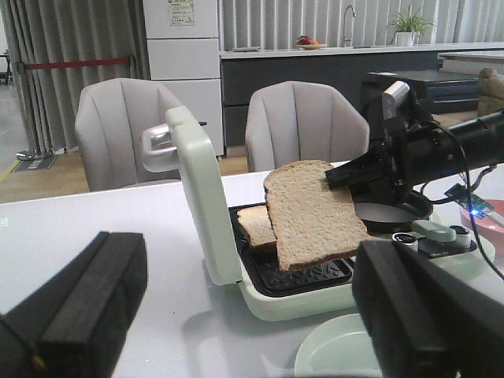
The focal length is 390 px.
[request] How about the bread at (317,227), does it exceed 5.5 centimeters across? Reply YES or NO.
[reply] YES
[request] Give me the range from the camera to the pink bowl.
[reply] The pink bowl sits about 57.2 centimeters away.
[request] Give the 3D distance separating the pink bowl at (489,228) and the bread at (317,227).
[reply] approx 30.2 centimeters
